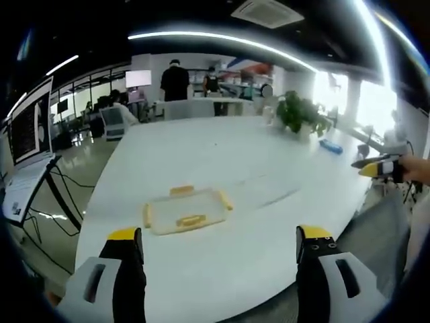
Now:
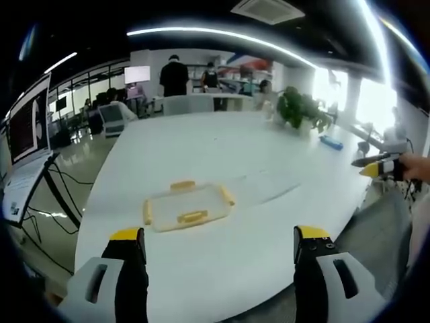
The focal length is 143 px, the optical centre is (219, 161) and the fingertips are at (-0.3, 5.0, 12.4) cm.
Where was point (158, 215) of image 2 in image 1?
[157, 219]
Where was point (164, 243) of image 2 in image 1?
[164, 246]
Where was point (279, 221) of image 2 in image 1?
[279, 224]
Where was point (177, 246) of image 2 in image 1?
[175, 249]
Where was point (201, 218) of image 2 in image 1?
[199, 222]
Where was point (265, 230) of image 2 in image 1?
[263, 234]
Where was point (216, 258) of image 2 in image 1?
[214, 261]
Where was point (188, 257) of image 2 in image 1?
[186, 260]
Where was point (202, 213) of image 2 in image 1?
[200, 217]
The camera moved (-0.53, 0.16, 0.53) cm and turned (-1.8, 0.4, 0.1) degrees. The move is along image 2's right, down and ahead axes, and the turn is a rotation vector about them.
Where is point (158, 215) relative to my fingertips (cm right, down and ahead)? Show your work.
In image 1: (157, 219)
Lens distortion: too large to triangulate
Depth ≈ 27.5 cm
Right of the camera ≈ -13.3 cm
Down from the camera ≈ 11.8 cm
From the fingertips = (right, down, depth) - fingertips = (-13.3, 11.8, 27.5) - (-0.3, 5.0, 12.4) = (-13.0, 6.8, 15.1) cm
Between the fingers? no
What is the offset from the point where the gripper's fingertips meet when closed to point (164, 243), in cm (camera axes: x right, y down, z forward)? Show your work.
In image 1: (164, 246)
Lens distortion: too large to triangulate
Depth ≈ 22.2 cm
Right of the camera ≈ -10.2 cm
Down from the camera ≈ 15.2 cm
From the fingertips = (right, down, depth) - fingertips = (-10.2, 15.2, 22.2) - (-0.3, 5.0, 12.4) = (-9.9, 10.2, 9.8) cm
Between the fingers? no
